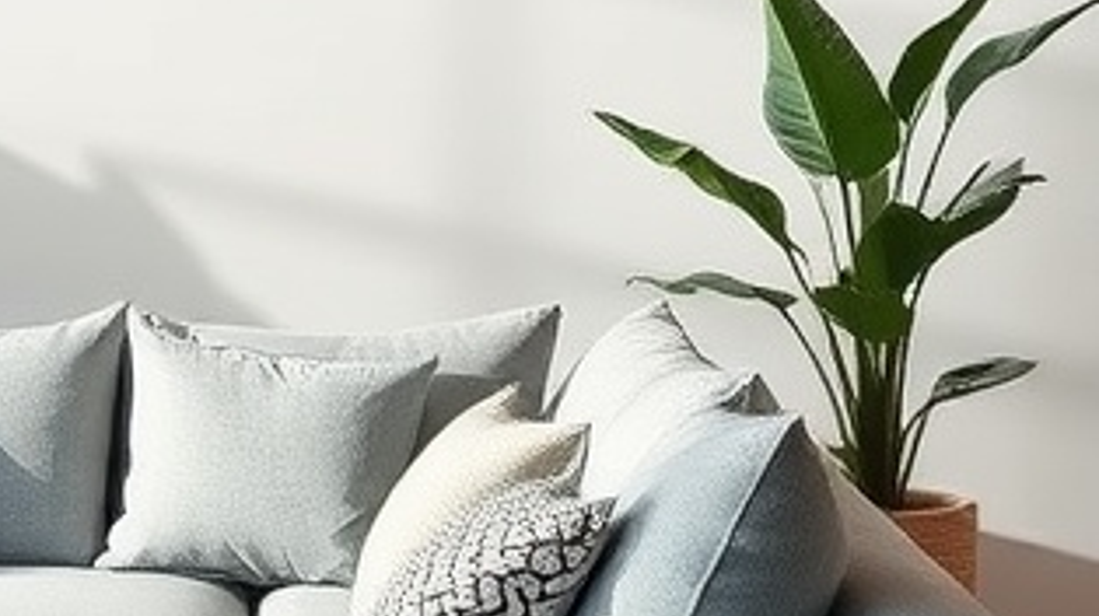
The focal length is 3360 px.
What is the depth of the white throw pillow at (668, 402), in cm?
432.0
